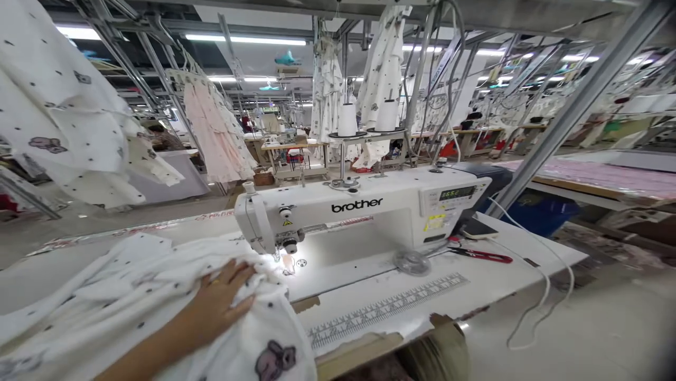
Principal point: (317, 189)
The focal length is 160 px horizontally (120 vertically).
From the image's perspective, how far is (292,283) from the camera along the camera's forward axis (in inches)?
12.26

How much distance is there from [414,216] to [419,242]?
0.119 m

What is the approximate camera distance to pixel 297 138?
2.166 meters

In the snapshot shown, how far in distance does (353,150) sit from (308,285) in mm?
2752

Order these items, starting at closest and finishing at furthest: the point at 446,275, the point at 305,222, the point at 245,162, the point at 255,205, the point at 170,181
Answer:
the point at 255,205
the point at 305,222
the point at 446,275
the point at 170,181
the point at 245,162

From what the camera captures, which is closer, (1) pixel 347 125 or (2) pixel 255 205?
(2) pixel 255 205

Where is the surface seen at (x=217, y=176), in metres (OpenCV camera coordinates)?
(-1.123, -0.189, 1.844)

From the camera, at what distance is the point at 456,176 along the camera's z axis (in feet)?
1.033

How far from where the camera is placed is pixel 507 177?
347 millimetres

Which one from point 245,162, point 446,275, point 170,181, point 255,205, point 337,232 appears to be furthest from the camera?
point 245,162

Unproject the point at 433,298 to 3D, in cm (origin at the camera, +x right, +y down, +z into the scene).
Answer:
(19.5, 24.2, 27.5)

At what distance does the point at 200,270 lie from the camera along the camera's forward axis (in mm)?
321

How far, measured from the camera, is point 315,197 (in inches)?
9.92

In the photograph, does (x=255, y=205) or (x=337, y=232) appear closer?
(x=255, y=205)

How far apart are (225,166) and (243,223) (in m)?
1.840

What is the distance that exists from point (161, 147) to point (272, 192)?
17.026 feet

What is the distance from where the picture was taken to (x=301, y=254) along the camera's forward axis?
380mm

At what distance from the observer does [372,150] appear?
3.338 feet

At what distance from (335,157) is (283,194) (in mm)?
2878

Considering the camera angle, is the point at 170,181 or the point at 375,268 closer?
the point at 375,268

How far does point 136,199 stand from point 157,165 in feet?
0.594

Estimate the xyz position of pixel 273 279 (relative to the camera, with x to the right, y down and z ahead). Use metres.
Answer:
(-0.083, 0.222, 0.308)

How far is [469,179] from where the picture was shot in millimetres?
310
